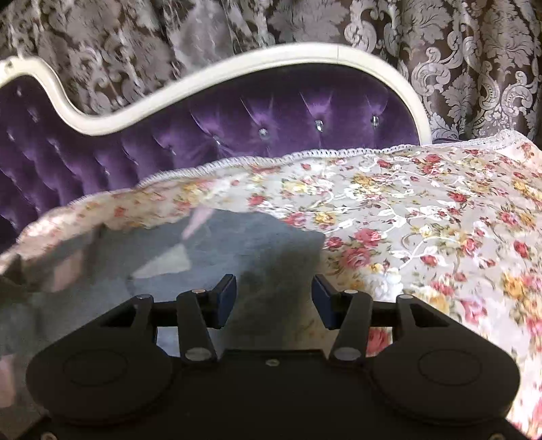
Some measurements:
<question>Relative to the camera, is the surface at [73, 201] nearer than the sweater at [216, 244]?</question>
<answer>no</answer>
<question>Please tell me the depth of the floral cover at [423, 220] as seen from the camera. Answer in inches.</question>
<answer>around 8.6 in</answer>
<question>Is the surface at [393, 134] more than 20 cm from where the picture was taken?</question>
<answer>yes</answer>
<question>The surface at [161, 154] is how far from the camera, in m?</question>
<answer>around 0.443 m</answer>
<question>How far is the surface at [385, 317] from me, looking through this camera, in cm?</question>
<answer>around 8.6 cm</answer>
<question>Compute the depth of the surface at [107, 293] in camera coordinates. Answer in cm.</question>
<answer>around 19.6 cm</answer>
